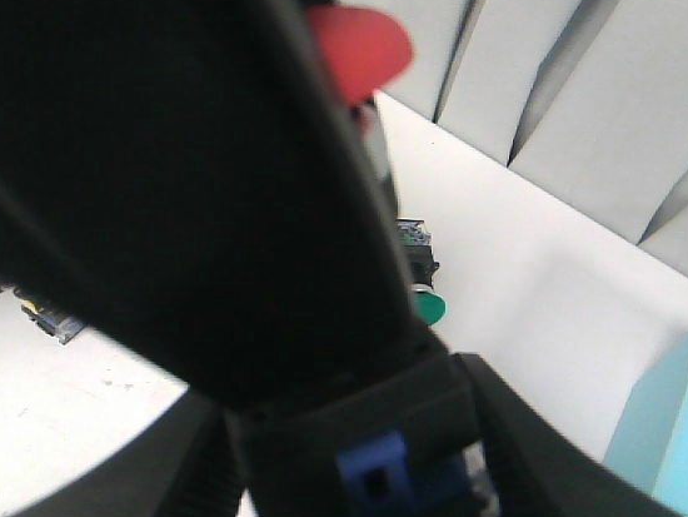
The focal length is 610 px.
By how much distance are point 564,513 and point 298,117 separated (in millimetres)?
66

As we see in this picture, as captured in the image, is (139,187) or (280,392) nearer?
(139,187)

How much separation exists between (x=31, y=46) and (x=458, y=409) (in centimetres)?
7.9

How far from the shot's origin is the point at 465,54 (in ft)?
1.620

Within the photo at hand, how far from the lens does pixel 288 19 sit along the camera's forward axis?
0.061 meters

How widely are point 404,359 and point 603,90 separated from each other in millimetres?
410

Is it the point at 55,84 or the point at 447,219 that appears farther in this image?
the point at 447,219

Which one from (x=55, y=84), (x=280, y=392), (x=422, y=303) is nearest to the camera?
(x=55, y=84)

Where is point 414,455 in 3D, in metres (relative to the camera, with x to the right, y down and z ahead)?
(0.009, 0.026, 0.082)

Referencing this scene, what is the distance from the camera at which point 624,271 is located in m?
0.509

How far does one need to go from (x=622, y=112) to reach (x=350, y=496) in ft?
1.421

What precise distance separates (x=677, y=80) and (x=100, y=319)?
0.430m

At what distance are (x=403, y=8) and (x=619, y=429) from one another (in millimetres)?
357

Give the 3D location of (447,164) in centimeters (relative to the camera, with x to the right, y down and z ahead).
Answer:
(9.1, -8.3, 54.0)

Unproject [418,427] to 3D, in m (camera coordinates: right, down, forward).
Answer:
(0.010, 0.024, 0.087)

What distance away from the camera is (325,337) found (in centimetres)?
8.8

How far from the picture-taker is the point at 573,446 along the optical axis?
0.344ft

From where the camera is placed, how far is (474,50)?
48.6cm

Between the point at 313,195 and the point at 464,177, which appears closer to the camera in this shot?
the point at 313,195

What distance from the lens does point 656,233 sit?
0.509 metres

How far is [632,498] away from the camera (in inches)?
3.48

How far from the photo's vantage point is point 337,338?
0.292 ft

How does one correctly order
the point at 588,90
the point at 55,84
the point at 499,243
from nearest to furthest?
the point at 55,84 → the point at 588,90 → the point at 499,243
